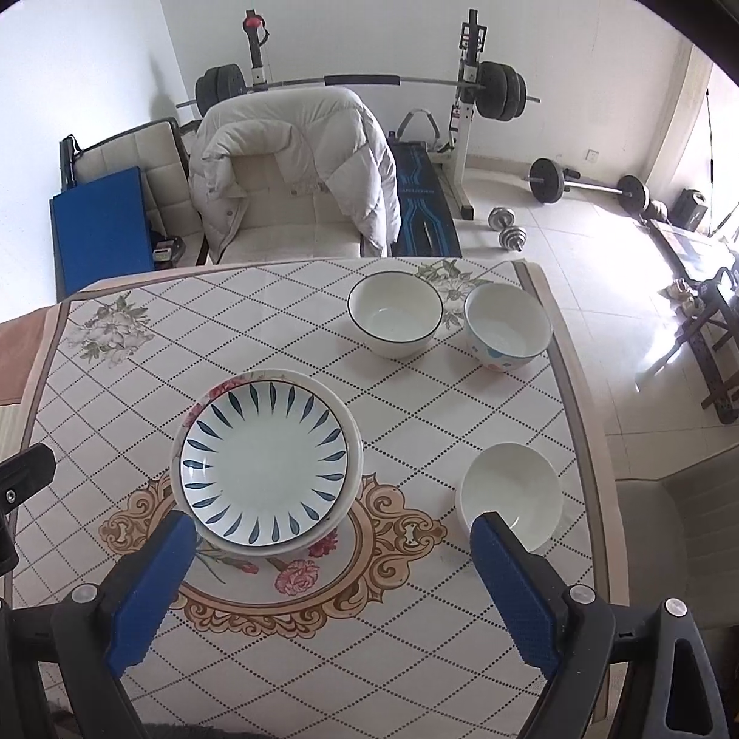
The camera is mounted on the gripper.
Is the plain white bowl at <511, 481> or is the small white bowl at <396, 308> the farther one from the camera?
The small white bowl.
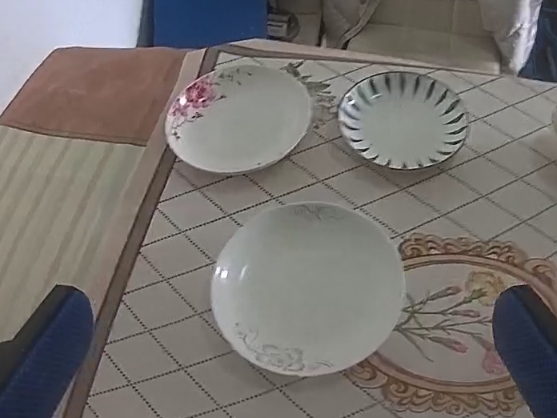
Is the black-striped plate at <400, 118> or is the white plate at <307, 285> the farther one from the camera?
The black-striped plate.
